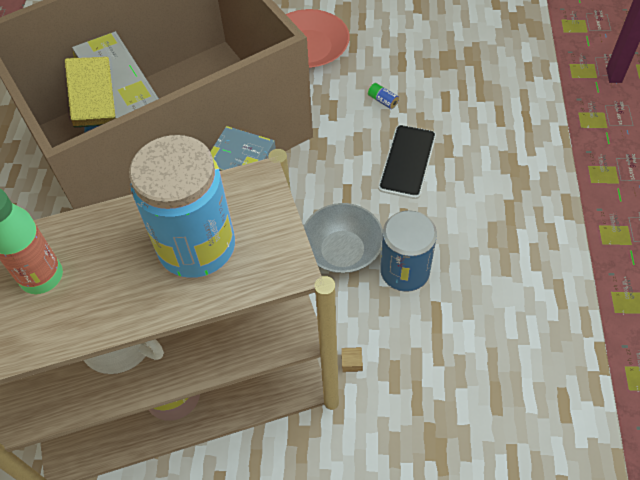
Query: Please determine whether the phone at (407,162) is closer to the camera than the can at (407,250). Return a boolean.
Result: False
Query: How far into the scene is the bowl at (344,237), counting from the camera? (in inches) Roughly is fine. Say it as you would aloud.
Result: Forty-five inches
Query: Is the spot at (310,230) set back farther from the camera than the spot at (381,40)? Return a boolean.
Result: False
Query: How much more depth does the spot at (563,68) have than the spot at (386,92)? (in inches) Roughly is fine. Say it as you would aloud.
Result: Forty-two inches
